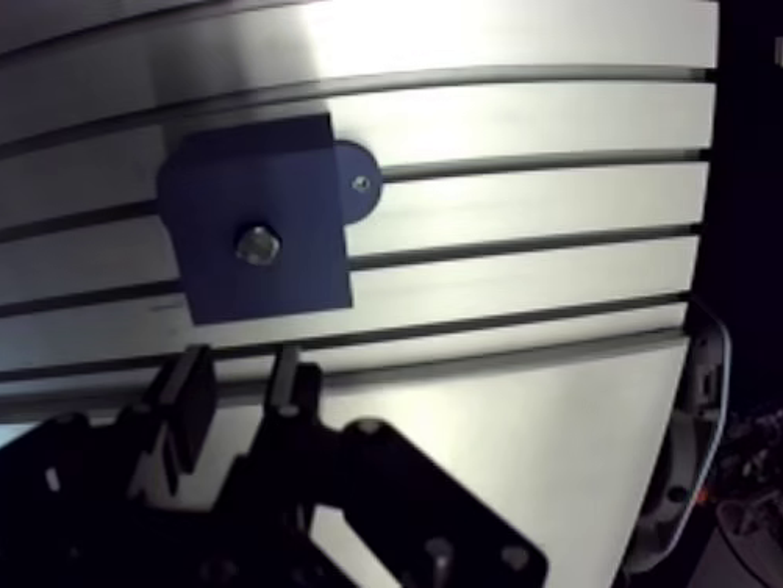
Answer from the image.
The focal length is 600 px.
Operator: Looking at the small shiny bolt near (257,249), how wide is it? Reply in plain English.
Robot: roughly 1.7 centimetres
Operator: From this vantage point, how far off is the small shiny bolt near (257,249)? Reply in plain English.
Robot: 24.8 centimetres or so.
